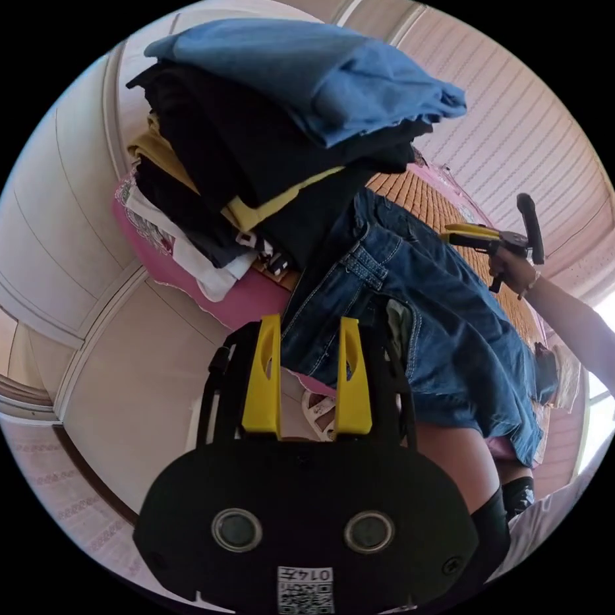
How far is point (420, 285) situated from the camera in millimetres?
220

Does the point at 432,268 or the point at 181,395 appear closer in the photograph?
the point at 432,268

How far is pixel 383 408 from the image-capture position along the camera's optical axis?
2.52 inches

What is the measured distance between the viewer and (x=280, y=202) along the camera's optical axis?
0.15 metres

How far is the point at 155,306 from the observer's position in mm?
616

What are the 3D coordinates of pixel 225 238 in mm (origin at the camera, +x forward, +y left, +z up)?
(163, 79, 66)

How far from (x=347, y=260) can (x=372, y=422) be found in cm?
17.3

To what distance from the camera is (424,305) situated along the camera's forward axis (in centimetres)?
20.1

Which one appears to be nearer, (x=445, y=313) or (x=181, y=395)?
(x=445, y=313)

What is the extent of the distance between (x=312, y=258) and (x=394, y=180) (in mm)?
493

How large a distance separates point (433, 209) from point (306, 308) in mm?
566

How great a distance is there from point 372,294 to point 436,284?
0.11 meters

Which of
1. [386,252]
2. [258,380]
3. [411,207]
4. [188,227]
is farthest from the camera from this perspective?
[411,207]

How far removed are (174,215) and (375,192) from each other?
1.189ft

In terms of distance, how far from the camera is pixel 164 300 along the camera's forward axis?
0.64 m

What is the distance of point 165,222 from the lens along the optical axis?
0.558ft

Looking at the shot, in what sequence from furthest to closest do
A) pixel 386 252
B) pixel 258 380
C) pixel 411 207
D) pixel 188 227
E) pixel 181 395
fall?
pixel 181 395, pixel 411 207, pixel 386 252, pixel 188 227, pixel 258 380

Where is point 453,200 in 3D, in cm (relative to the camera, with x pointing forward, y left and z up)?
(69.0, -75.6, 56.6)

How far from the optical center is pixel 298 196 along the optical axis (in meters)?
0.17

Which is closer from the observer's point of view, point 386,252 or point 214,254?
point 214,254

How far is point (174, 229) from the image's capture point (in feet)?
0.56

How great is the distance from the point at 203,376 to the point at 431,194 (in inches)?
43.22

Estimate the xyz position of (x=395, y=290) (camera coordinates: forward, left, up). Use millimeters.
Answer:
(206, -104, 21)
